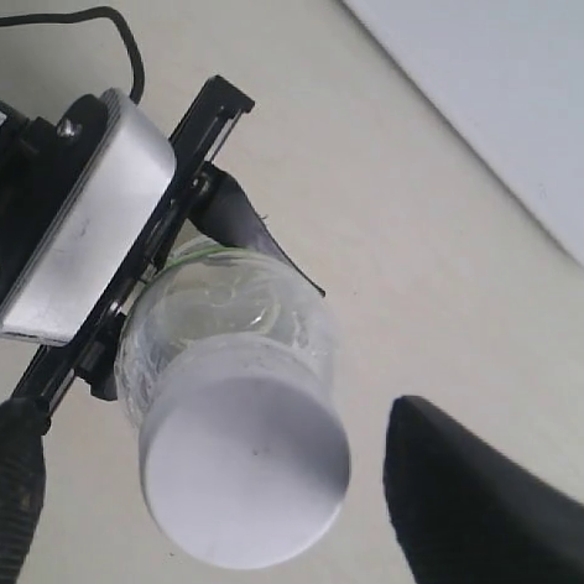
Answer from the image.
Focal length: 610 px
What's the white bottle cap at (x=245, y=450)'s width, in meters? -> 0.039 m
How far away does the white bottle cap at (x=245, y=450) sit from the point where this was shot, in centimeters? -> 11.3 cm
